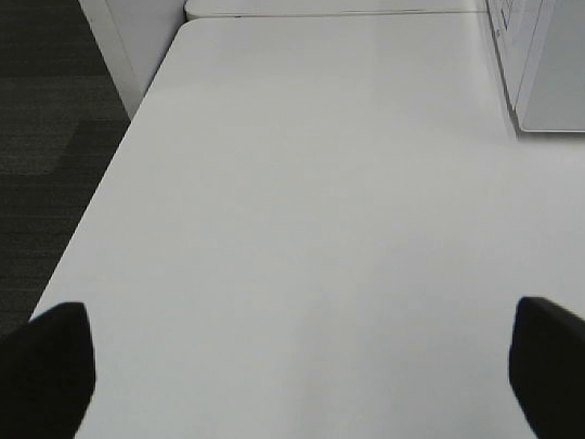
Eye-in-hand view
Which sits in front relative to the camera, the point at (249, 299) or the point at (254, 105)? The point at (249, 299).
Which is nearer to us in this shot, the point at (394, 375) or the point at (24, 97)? The point at (394, 375).
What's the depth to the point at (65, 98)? 1.963 meters.
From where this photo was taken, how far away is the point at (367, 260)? 0.395 meters.
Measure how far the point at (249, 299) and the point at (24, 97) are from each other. 1.943 meters.
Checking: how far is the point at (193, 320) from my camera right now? 0.378 meters.
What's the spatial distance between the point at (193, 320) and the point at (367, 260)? 0.132 meters.
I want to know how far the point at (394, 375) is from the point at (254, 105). 0.302 meters.
